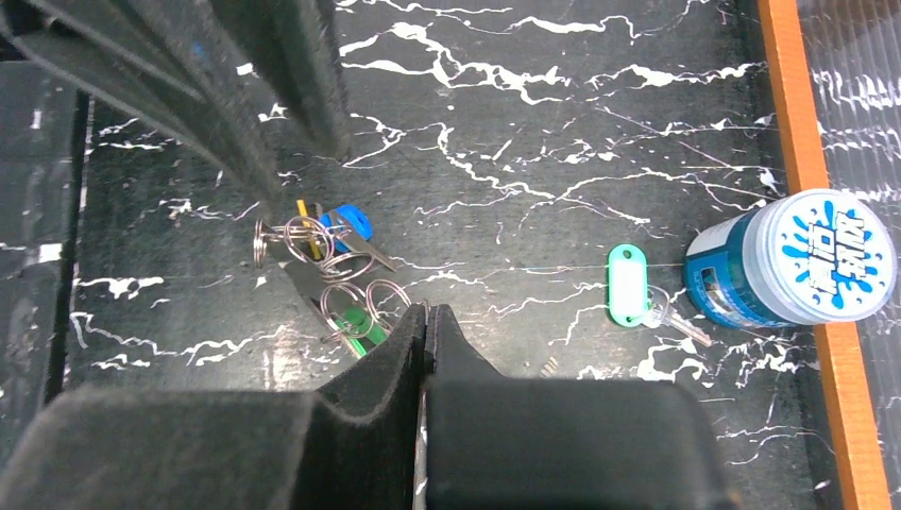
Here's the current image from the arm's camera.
### If the bare metal key at pixel x=661, y=316 were pushed a little toward the left edge of the frame, would it get farther from the centre? Answer in JSON.
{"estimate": "no"}

### Compared with panning right, does panning the camera left carry less or more chance of the green tag at pixel x=627, y=262 blocking the middle of the view? Answer in JSON.
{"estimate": "less"}

